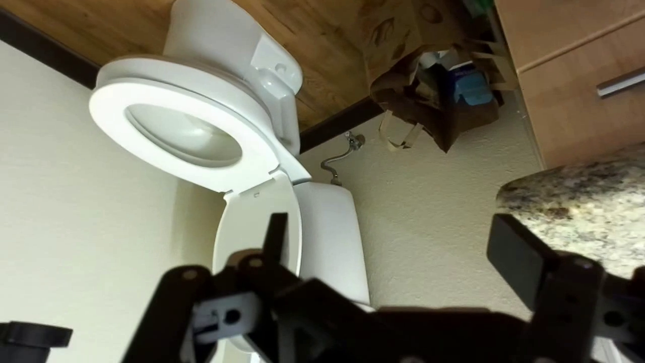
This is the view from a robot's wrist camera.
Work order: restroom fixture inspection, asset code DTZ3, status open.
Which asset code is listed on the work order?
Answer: DTZ3
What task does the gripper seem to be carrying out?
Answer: It may be a bathroom task such as cleaning or handling the toilet seat, but the photo doesn't make the exact task clear.
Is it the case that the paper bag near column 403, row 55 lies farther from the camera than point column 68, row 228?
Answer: No.
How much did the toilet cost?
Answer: The photo can't show what the toilet cost, so I can't tell.
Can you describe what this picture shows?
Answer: A tilted view of a bathroom with a white toilet whose lid is up, a brown paper bag on a wood-look floor, a wooden cabinet, a speckled stone countertop and black gripper parts along the bottom edge.
